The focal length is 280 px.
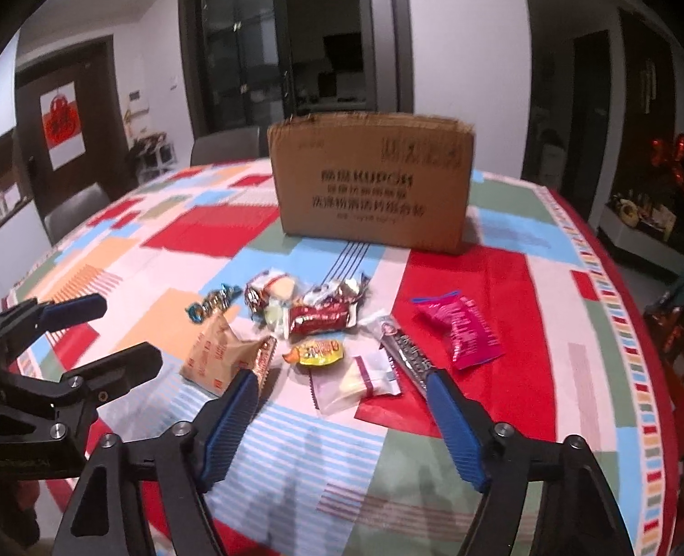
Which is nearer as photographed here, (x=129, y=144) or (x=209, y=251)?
(x=209, y=251)

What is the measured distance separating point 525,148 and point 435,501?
1.582m

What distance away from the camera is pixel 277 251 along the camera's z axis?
355 millimetres

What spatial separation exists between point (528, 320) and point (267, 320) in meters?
0.251

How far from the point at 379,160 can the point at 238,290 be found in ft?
0.670

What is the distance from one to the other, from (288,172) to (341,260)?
0.125 m

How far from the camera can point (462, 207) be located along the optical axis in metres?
0.279

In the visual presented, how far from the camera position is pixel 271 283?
0.278m

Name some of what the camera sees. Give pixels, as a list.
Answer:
- clear wafer packet (361, 382)

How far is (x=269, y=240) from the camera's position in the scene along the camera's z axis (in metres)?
0.380

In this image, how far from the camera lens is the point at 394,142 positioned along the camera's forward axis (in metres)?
0.259

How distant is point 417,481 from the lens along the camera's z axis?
0.444ft

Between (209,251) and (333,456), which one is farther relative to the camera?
(209,251)

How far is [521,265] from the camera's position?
302 mm

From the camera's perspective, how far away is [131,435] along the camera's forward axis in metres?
0.155

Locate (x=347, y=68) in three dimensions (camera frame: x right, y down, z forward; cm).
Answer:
(7.6, -282.5, 301.0)

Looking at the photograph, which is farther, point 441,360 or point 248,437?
point 441,360

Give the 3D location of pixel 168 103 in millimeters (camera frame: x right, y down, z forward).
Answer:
(-1357, -1399, 1577)
